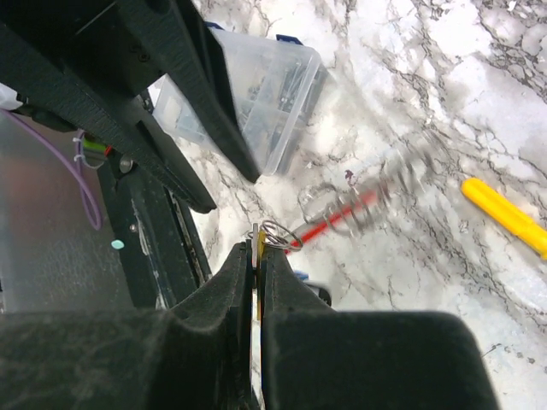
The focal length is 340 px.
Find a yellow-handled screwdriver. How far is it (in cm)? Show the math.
Position in the image: (515, 221)
Edge pixels: (501, 224), (515, 207)
Apparent span = sqrt((515 - 501)^2 + (224 - 207)^2) = 22 px
Real span: about 1.7 cm
Distance from the camera = focal length * real span / apparent span = 340 * 1.7 / 22 = 26.3 cm
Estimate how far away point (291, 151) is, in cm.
37.5
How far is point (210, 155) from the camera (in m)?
0.44
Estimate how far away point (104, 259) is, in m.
0.53
